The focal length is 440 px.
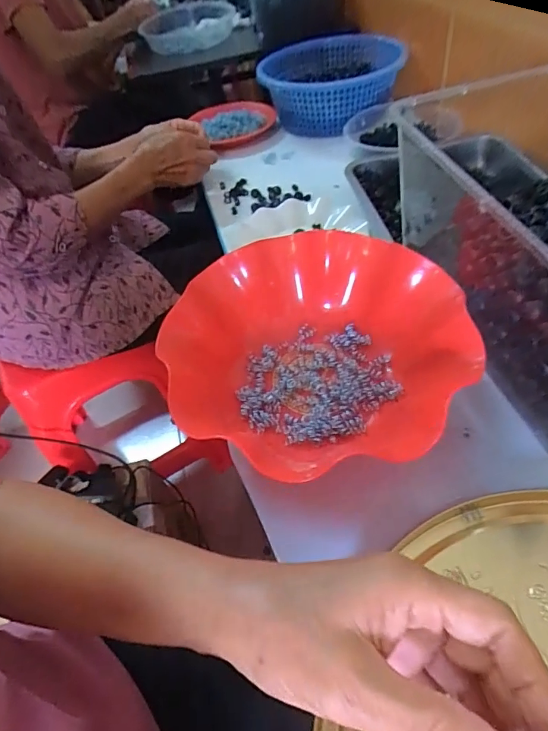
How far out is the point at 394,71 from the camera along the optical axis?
2.419 feet

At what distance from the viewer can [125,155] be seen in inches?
30.77

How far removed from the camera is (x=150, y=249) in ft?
2.61

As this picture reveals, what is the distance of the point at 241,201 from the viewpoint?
0.73m

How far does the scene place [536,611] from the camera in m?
0.25

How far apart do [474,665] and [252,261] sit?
0.32m

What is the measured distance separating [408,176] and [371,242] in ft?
1.04

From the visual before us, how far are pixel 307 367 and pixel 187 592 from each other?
21.3 centimetres

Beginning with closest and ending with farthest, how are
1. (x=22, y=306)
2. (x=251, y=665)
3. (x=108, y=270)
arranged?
(x=251, y=665) → (x=22, y=306) → (x=108, y=270)

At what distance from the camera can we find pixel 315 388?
36.2 centimetres

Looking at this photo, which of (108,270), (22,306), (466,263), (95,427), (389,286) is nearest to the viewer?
(466,263)

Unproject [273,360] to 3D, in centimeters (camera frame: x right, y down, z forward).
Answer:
(-0.1, -0.4, 38.3)

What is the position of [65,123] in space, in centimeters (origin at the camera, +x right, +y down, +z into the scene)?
(-52.3, -60.7, 109.7)

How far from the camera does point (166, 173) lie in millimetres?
686

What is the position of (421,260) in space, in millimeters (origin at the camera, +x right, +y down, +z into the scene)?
(119, -85, 353)

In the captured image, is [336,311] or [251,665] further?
[336,311]

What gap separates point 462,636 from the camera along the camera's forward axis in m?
0.17

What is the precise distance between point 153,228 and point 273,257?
57.3 cm

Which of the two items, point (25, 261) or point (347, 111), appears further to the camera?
point (347, 111)

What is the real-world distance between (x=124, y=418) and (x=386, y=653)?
48.20 inches

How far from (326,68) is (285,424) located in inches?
36.05

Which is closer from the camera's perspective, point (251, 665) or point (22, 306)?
point (251, 665)

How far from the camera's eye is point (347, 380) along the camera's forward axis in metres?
0.36
